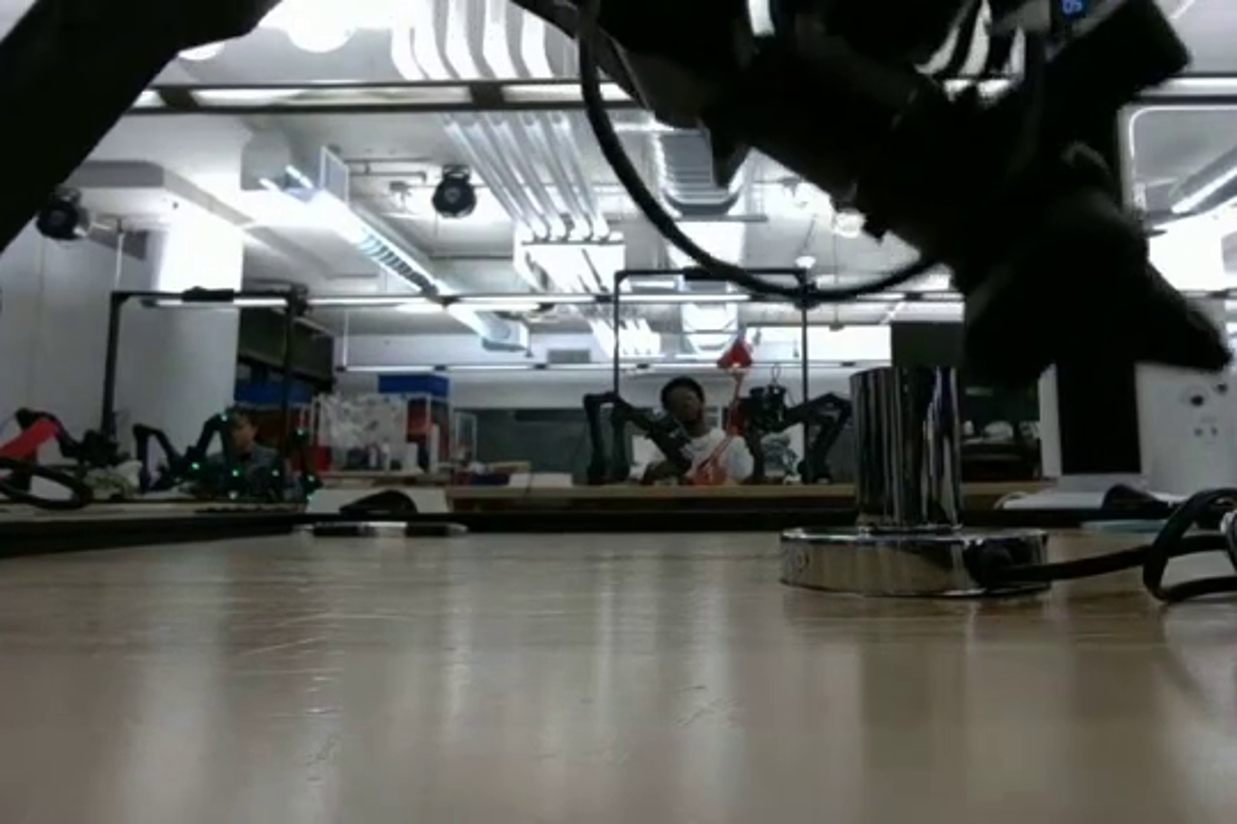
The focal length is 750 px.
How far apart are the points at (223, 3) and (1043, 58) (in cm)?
38.6
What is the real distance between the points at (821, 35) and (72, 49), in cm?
34.5
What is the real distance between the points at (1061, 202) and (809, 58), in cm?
10.9
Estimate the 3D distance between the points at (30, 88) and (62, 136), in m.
0.027
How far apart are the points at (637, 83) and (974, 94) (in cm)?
13.9
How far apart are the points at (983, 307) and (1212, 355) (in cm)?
12.0
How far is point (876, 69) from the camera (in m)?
0.276
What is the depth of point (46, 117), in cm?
35.8
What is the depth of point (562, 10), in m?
0.313
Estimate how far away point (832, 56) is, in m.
0.276
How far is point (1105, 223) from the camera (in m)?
0.208
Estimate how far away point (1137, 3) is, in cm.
23.8
